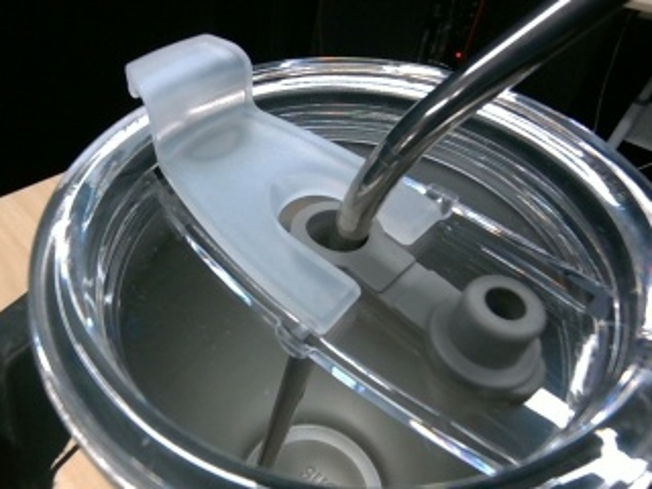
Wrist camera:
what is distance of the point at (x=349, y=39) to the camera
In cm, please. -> Estimated at 154.4 cm.
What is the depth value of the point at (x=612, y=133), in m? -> It's about 1.661 m away.
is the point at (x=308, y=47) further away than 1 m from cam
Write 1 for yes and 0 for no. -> 1
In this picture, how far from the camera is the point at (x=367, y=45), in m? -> About 1.582 m.
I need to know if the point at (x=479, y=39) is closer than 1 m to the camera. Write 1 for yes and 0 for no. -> 0
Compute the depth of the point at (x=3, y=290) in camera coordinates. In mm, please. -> The depth is 395 mm.
